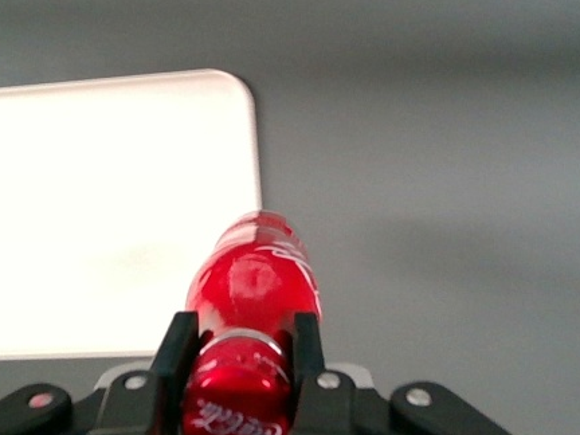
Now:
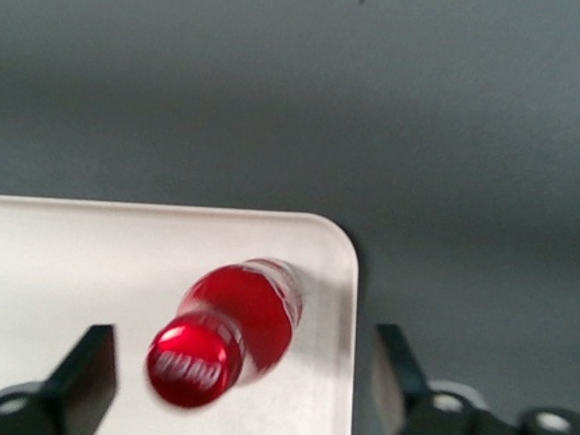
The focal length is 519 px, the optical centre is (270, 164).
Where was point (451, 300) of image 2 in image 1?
[317, 116]
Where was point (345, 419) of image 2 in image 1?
[256, 202]
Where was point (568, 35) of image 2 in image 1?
out of view
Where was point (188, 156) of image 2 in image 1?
[125, 42]
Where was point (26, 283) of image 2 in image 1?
[28, 148]
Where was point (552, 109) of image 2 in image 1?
out of view
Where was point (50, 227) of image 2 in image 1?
[37, 107]
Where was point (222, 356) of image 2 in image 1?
moved
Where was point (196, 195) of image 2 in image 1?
[135, 69]
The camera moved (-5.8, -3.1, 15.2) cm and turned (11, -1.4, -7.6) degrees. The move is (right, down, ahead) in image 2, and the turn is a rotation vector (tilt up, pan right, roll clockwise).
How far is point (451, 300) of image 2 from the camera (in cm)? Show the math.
Same point in image 1: (317, 116)
Lens distortion: small
With the camera's turn undone = (317, 116) rotated by (-11, 1.4, 7.6) degrees = (329, 223)
Shift in x = 329 - 451 = -122 px
Pixels from centre = 329 - 270 = 59 px
Depth = (focal length × move right - pixels from centre × move ahead) / shift = (519 × (-5.8) - 59 × 15.2) / (-122) = (-3010.2 - 896.8) / (-122) = -3907 / (-122) = 32.0 cm
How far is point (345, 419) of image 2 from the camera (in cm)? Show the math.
Same point in image 1: (256, 202)
Lens distortion: small
With the camera's turn undone = (256, 202) rotated by (-11, 1.4, 7.6) degrees = (257, 303)
Shift in y = 303 - 419 = -116 px
Pixels from centre = 303 - 164 = 139 px
Depth = (focal length × move down - pixels from centre × move ahead) / shift = (519 × (-3.1) - 139 × 15.2) / (-116) = (-1608.9 - 2112.8) / (-116) = -3721.7 / (-116) = 32.1 cm
